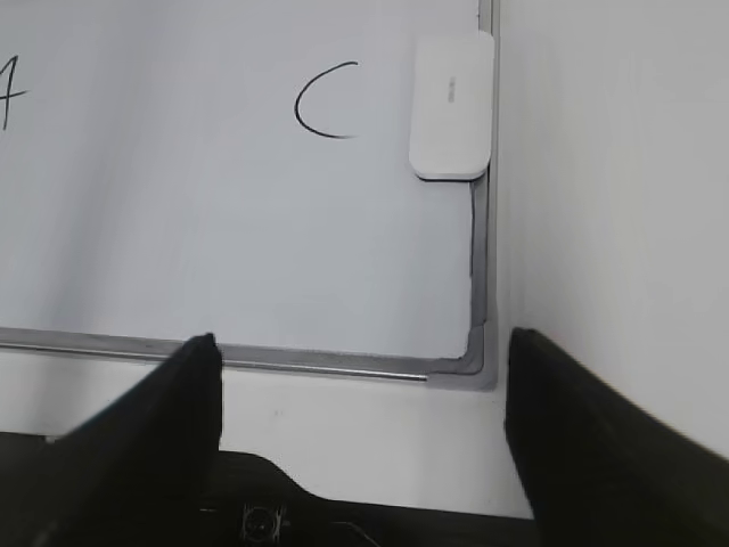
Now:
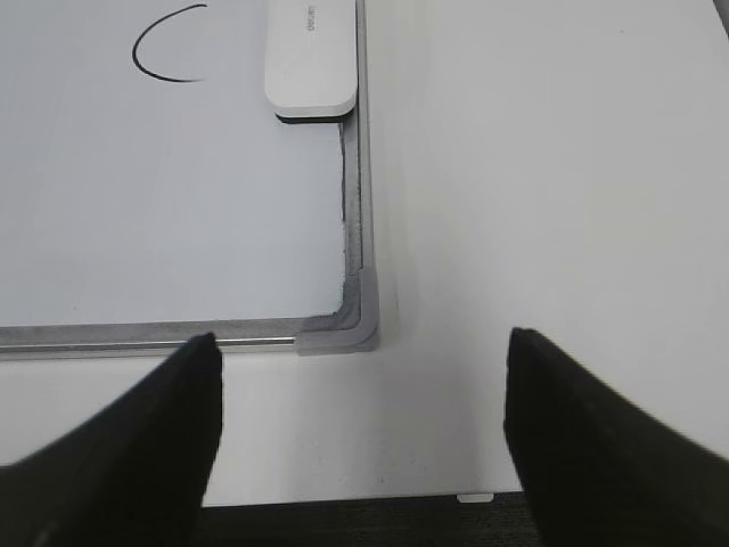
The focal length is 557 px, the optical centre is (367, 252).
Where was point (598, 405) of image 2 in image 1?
on the gripper
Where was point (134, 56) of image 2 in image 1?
[297, 111]
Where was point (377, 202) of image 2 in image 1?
[500, 258]
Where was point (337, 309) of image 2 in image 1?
[462, 354]
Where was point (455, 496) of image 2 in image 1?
hidden
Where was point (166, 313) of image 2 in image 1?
[324, 344]
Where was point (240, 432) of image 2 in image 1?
[381, 447]
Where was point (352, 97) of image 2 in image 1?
[484, 166]
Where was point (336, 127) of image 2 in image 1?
[468, 186]
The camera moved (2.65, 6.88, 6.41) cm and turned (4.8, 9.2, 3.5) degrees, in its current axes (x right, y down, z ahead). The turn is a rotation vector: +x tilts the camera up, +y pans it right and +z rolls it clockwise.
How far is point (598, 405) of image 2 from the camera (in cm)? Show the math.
Same point in image 1: it moves with the camera, so can't triangulate
Depth by eye ≈ 8.8 cm
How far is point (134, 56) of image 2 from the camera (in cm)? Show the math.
Same point in image 1: (297, 111)
Lens distortion: small
Corrected for the turn = (297, 111) rotated by (-4.8, -9.2, -3.5) degrees = (198, 163)
Parallax in y = 163 - 56 = 107 px
Pixels from centre = 163 - 252 = -89 px
Depth = (focal length * move down - pixels from centre * move ahead) / parallax = (557 * 6.88 - (-89) * 6.41) / 107 = (3832.16 - (-570.49)) / 107 = 4402.65 / 107 = 41.1 cm
